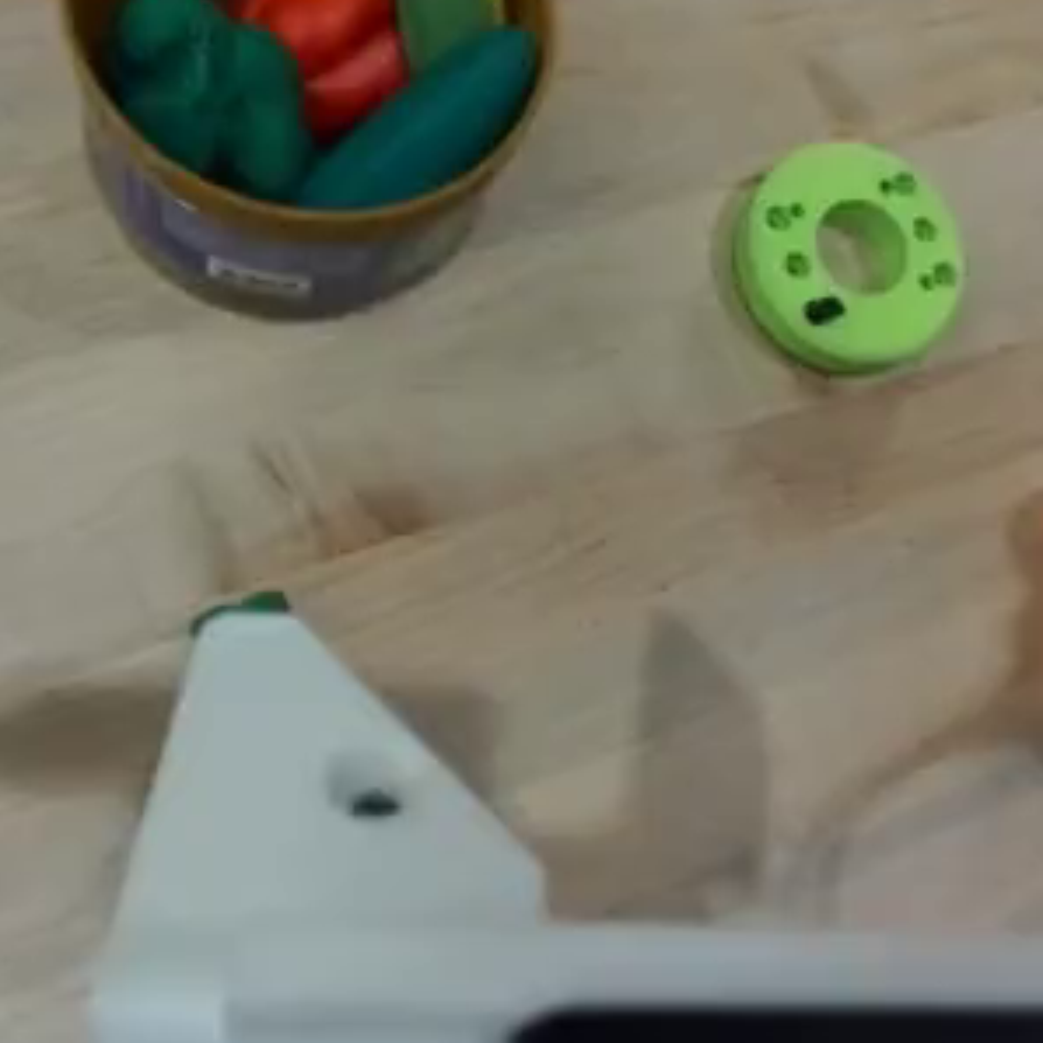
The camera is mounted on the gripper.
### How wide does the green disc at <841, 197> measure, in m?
0.085 meters

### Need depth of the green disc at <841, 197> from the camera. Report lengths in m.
0.478 meters

